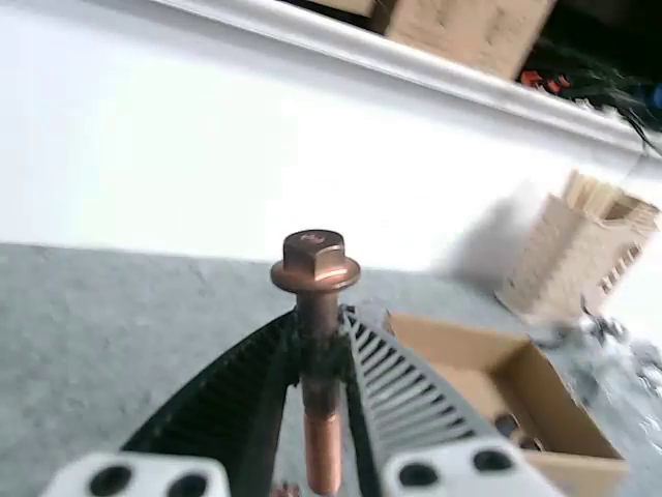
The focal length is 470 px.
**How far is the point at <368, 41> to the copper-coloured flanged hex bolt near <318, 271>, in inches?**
approx. 16.1in

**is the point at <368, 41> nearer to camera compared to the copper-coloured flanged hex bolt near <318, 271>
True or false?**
false

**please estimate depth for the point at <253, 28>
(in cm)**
approx. 41.6cm

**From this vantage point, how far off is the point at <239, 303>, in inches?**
approx. 17.5in

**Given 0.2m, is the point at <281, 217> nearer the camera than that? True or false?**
false

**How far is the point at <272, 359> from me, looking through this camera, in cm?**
approx. 10.8cm

